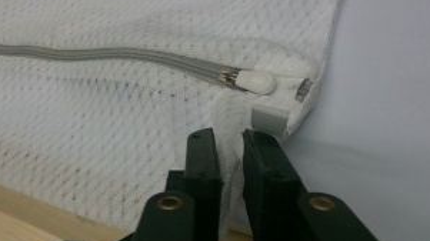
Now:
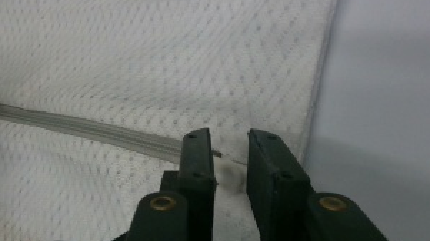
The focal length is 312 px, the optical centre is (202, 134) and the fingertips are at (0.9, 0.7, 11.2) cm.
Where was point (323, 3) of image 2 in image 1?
out of view
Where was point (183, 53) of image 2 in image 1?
[218, 12]
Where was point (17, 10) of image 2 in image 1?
out of view
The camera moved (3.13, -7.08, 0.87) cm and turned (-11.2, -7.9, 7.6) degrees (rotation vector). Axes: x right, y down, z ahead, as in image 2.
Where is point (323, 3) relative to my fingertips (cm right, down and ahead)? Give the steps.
Same point in image 1: out of view, so can't triangulate
Depth: about 13.0 cm
Right of the camera = (x - centre x) * depth / focal length = (323 - 202) * 13.0 / 312 = 5.0 cm
Down from the camera = (y - centre y) * depth / focal length = (3 - 134) * 13.0 / 312 = -5.5 cm
Offset = (right, down, depth) - fingertips = (5.0, -5.5, 13.0) - (0.9, 0.7, 11.2) = (4.1, -6.2, 1.8) cm
Would closing now pinch that exact spot? no
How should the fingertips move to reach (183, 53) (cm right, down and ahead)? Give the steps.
Same point in image 1: (218, 12)
Lens distortion: small
Without the rotation = (218, 12) rotated by (11.2, 7.9, -7.6) degrees = (243, -72)
Parallax in y = -72 - 53 = -125 px
Pixels from centre = -72 - 134 = -206 px
Depth = (focal length * move down - pixels from centre * move ahead) / parallax = (312 * (-7.08) - (-206) * 0.87) / (-125) = (-2208.96 - (-179.22)) / (-125) = -2029.74 / (-125) = 16.2 cm
Right of the camera = (x - centre x) * depth / focal length = (183 - 202) * 16.2 / 312 = -1.0 cm
Down from the camera = (y - centre y) * depth / focal length = (53 - 134) * 16.2 / 312 = -4.2 cm
Offset = (right, down, depth) - fingertips = (-1.0, -4.2, 16.2) - (0.9, 0.7, 11.2) = (-1.9, -4.9, 5.0) cm
Would closing now pinch that exact spot? no
